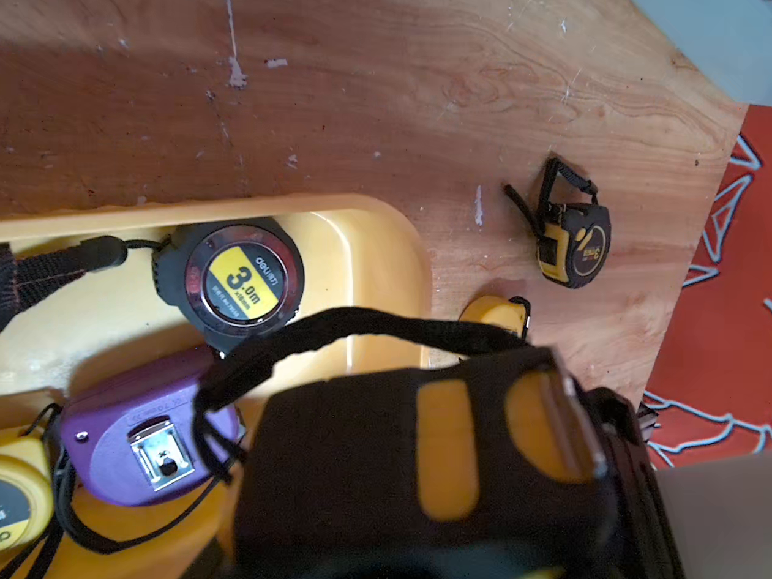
Input: Is the gripper's aim off the tape measure at <229, 268> by no more than 3 cm?
Output: no
Input: How far ahead along the tool axis is the tape measure at <229, 268> from the TCP? Give it in centimetres.
Output: 10.7 cm
